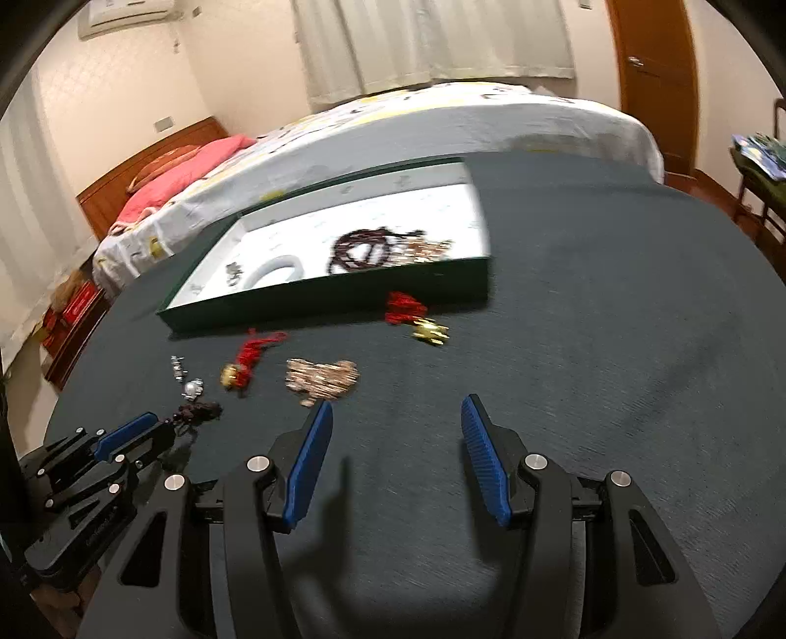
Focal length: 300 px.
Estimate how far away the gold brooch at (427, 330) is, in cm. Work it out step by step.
Real span ≈ 2.3 cm
Edges: (414, 325), (448, 338)
Apparent span = √((448 − 414)² + (338 − 325)²) = 36 px
Depth = focal length × real span ÷ apparent span = 300 × 2.3 ÷ 36 = 19.2 cm
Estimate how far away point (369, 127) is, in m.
0.479
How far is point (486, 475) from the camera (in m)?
0.081
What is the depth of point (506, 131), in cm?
42.9
